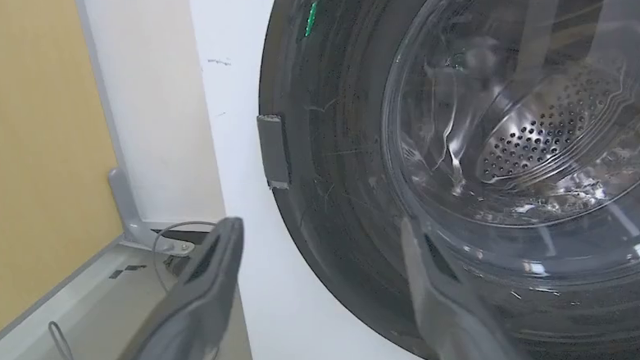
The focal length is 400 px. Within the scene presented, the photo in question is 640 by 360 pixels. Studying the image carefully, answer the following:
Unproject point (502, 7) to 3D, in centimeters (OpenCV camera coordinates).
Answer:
(14.1, -13.3, 31.2)

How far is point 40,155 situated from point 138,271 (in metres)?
0.381

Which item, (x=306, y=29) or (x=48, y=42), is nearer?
(x=306, y=29)

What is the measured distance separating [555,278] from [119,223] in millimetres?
1003

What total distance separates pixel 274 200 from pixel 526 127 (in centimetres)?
24.4

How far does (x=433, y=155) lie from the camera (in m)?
0.381

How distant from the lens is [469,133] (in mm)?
376

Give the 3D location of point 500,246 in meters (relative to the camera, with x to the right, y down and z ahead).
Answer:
(0.182, 0.067, 0.398)

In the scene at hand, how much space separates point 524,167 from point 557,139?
0.038 meters

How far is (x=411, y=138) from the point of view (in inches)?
14.47

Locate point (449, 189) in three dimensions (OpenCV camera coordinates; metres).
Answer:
(0.128, 0.009, 0.395)

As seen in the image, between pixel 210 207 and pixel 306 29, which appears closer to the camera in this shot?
pixel 306 29

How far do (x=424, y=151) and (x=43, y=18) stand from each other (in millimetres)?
831

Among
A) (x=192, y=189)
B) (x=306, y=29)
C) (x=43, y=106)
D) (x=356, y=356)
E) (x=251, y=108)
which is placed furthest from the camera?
(x=192, y=189)

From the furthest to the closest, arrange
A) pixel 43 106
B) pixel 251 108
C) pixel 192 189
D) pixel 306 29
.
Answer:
pixel 192 189
pixel 43 106
pixel 251 108
pixel 306 29

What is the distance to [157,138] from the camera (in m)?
1.020

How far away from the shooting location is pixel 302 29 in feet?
0.965

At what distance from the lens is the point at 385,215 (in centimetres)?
37.0

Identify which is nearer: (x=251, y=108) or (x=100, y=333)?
(x=251, y=108)

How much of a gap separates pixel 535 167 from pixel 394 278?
175 millimetres

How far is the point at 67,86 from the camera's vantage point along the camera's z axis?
2.872 feet

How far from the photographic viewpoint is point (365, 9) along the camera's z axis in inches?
11.60

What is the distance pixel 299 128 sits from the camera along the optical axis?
1.065ft
